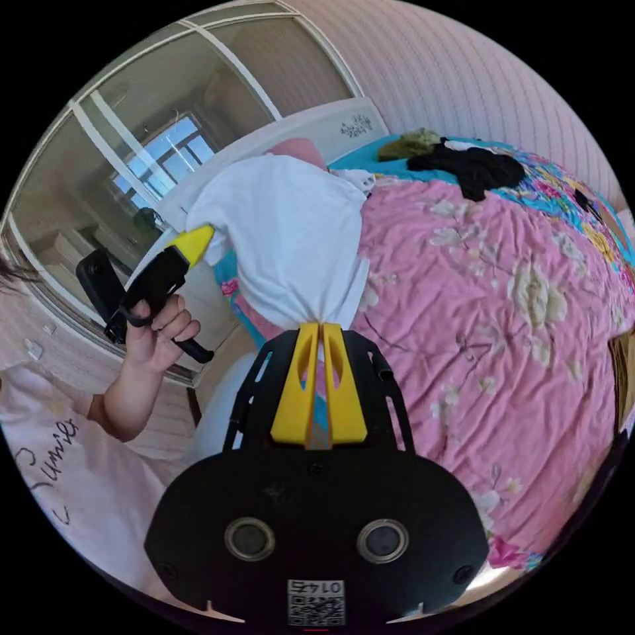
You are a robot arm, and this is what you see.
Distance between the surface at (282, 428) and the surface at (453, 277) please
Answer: ~0.494 m
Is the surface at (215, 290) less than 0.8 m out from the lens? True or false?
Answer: false
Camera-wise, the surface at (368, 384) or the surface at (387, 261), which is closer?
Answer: The surface at (368, 384) is nearer.
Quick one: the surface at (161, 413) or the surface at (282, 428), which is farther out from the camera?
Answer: That would be the surface at (161, 413).
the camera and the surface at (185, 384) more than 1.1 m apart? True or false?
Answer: true
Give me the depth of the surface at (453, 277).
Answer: I'd estimate 0.378 m.
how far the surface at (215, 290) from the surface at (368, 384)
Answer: The distance is about 1.620 m.
